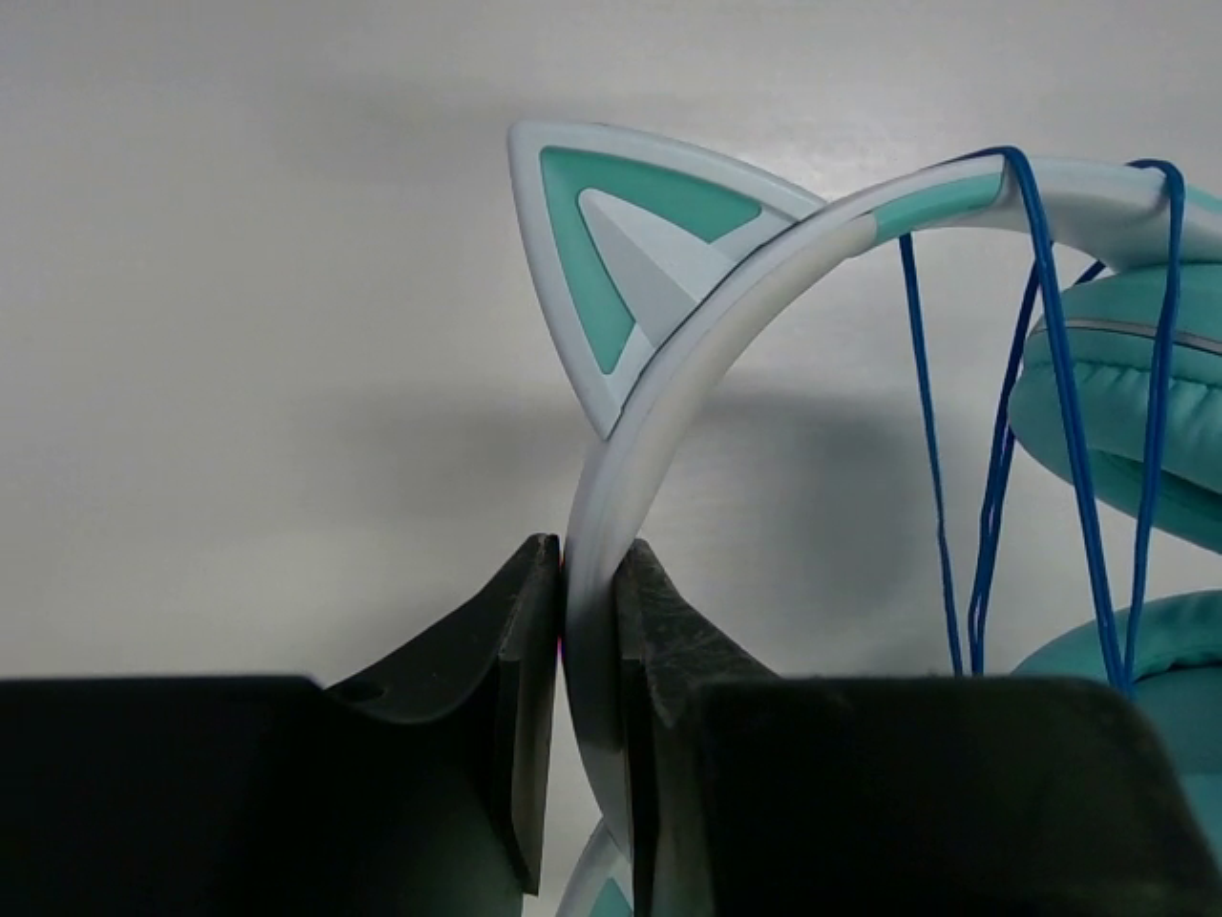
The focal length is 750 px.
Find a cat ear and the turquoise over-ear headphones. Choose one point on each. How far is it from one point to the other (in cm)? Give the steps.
Cat ear: at (634, 220), depth ≈ 11.5 cm
Turquoise over-ear headphones: at (669, 249), depth ≈ 11.5 cm
Difference across the image ≈ 0.7 cm
Depth difference = 11.5 - 11.5 = 0.0 cm
Distance = sqrt(difference across the image^2 + depth difference^2) = sqrt(0.7^2 + 0.0^2) = 0.7 cm
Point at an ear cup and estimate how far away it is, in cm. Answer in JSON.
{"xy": [1114, 310], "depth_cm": 13.2}
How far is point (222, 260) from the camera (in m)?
0.223
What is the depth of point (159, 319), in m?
0.222
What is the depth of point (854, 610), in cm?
25.4
